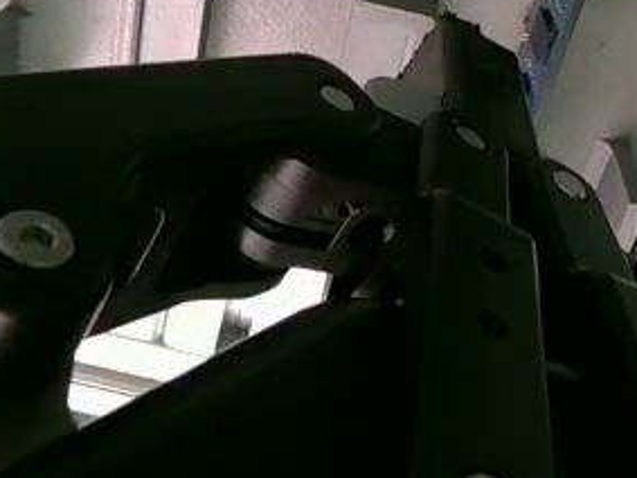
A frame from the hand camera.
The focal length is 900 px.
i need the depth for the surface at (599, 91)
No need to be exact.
8 in
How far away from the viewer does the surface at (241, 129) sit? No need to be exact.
4 in
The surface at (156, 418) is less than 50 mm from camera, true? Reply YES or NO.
NO
